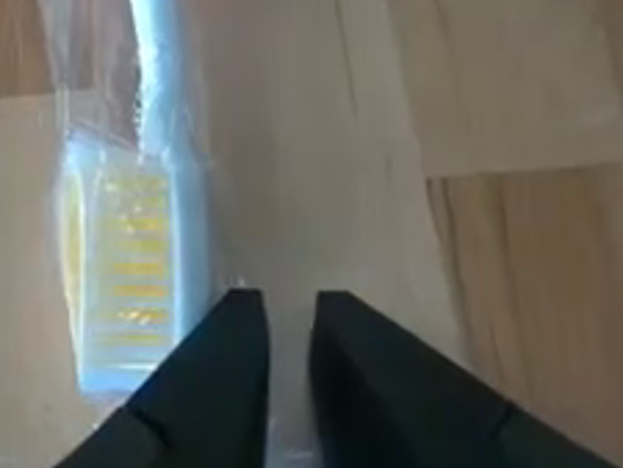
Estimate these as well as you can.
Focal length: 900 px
**Question:** Camera-to-spot at pixel <549, 164> range? Use centimetres. Tell me briefly.
**Answer:** Maybe 9.9 cm.

**Question:** Say the depth of the spot at pixel <516, 234>. Use centimetres. Answer in a sentence.
**Answer:** The depth is 9.6 cm.

**Question:** So how far is the spot at pixel <527, 391> from the spot at pixel <524, 148>? Use centimetres. Tell me briefly.
**Answer:** Straight line: 2.6 cm.

